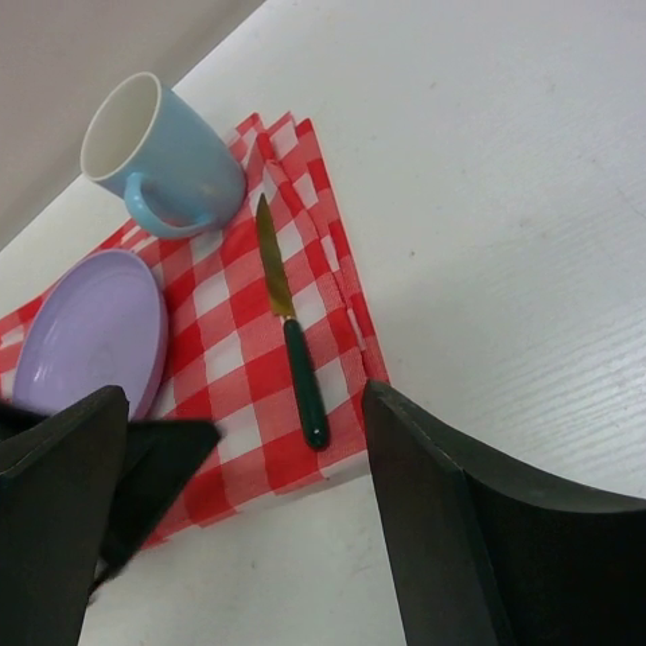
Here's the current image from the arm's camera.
Question: If a spotlight crossed the photo starting at the right edge, would it light the mug after or before lighting the centre?
Answer: after

Question: Which side should I shove the mug from, left or right, so it slides out of the frame across the more distant side edge?
Answer: left

